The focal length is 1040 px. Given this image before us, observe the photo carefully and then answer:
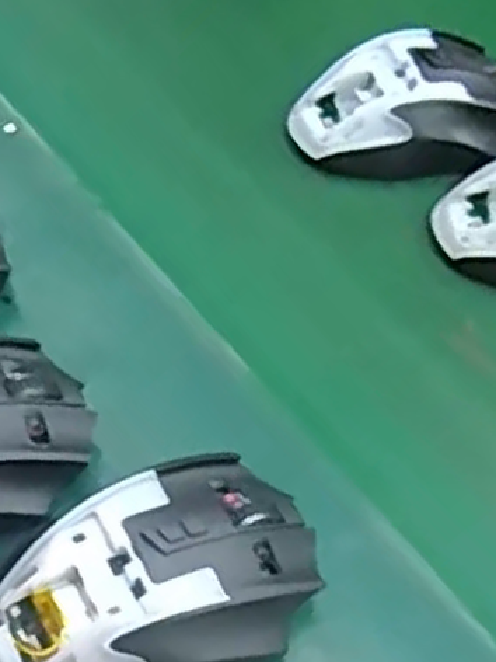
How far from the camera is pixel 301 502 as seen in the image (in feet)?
1.227

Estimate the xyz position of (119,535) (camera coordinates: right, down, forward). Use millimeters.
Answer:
(-42, 66, 331)

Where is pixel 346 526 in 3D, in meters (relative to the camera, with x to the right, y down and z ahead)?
(0.035, 0.070, 0.373)

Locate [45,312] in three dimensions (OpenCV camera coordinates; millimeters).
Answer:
(-88, -8, 445)

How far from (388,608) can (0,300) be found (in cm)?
20.2

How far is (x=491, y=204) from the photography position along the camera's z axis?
0.485 metres

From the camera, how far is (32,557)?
0.331 metres

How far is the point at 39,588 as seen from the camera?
328 millimetres

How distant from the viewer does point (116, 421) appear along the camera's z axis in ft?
1.380

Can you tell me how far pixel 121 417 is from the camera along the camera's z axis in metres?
0.423

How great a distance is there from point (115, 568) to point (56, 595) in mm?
22

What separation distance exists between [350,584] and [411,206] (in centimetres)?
20.9

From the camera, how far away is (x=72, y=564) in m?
0.329

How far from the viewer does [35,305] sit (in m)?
0.445

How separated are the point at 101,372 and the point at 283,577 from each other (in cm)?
13.9

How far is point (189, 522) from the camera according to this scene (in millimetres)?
332

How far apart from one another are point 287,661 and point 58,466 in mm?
105
